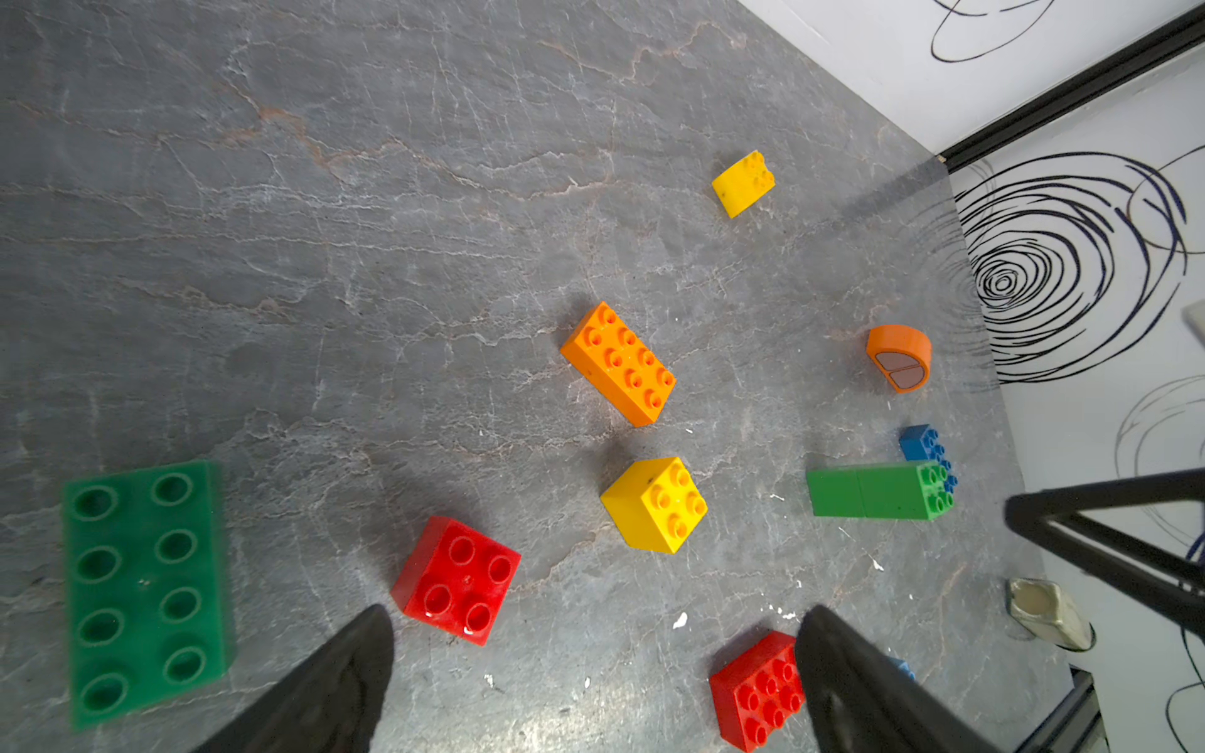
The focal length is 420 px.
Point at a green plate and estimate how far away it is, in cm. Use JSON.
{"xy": [147, 586], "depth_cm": 12.2}
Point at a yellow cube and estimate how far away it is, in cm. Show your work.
Pixel: (654, 504)
Opposite edges: (632, 465), (681, 546)
Apparent span = sqrt((681 - 632)**2 + (546 - 465)**2) = 95 px
Real span ~ 4.6 cm
Depth = focal length * real span / apparent span = 420 * 4.6 / 95 = 20.3 cm
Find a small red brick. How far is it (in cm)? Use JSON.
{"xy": [455, 580], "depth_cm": 14.8}
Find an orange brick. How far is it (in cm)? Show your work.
Pixel: (619, 361)
Opposite edges: (580, 324), (663, 408)
Apparent span = sqrt((663 - 580)**2 + (408 - 324)**2) = 118 px
Real span ~ 6.4 cm
Depth = focal length * real span / apparent span = 420 * 6.4 / 118 = 22.8 cm
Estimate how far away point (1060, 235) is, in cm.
59.7
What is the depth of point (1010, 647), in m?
0.454
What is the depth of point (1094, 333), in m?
0.565
